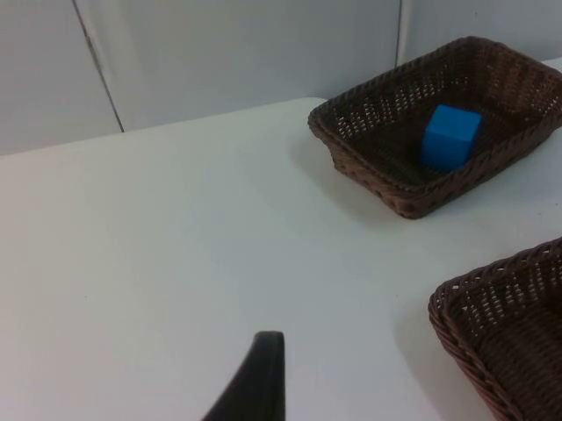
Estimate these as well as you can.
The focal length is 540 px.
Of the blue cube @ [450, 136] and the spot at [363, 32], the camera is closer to the blue cube @ [450, 136].
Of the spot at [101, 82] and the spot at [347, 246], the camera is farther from the spot at [101, 82].
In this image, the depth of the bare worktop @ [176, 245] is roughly 60 cm.
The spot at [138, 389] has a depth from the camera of 48 cm.
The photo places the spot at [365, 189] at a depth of 64 cm.
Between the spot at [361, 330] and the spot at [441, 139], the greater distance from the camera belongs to the spot at [441, 139].
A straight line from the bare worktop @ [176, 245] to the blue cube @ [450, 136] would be 32 cm long.
